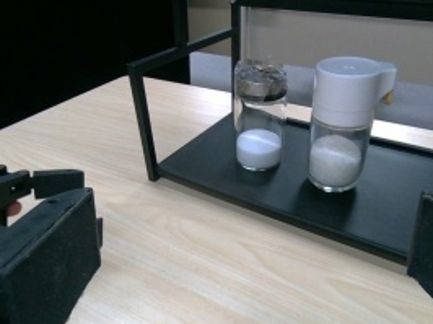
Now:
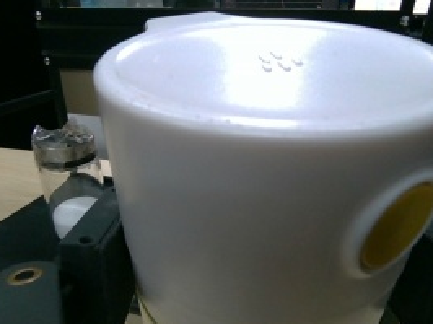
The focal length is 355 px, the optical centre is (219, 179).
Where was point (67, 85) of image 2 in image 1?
[189, 22]
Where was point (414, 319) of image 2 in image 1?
on the gripper
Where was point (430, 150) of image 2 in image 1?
on the gripper
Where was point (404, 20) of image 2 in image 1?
out of view
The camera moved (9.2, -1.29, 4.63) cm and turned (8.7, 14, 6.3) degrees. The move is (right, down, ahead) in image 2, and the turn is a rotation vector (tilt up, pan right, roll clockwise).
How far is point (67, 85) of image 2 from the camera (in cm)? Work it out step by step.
Same point in image 1: (189, 22)
Lens distortion: small
Corrected for the turn = (189, 22) rotated by (-8.7, -14, -6.3) degrees = (88, 85)
Parallax in x = 88 − 67 = 21 px
Pixels from centre = 88 − 219 = -131 px
Depth = (focal length × move right − pixels from centre × move ahead) / parallax = (355 × 9.2 − (-131) × 4.63) / 21 = (3266 − (-606.53)) / 21 = 3872.53 / 21 = 184.4 cm
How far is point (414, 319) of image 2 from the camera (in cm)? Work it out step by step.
Same point in image 1: it moves with the camera, so can't triangulate
Depth ≈ 7.2 cm
